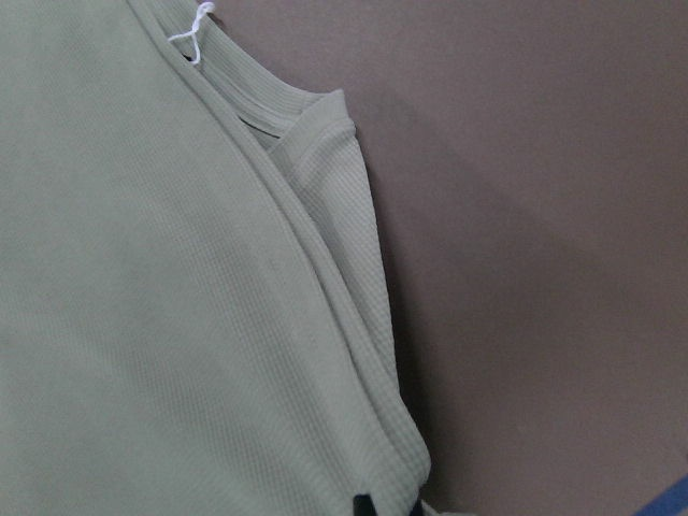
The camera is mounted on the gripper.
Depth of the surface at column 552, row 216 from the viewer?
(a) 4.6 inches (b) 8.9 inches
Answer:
(b)
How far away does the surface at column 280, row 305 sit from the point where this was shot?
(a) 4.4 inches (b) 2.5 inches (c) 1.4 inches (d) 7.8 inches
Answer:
(d)
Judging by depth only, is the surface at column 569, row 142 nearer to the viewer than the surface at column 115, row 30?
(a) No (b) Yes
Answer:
(b)
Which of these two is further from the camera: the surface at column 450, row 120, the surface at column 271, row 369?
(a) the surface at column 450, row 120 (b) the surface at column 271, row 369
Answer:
(a)
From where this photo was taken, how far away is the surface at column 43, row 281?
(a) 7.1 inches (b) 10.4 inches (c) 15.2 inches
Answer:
(b)
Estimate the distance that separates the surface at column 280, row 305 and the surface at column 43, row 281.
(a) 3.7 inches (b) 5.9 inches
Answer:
(b)
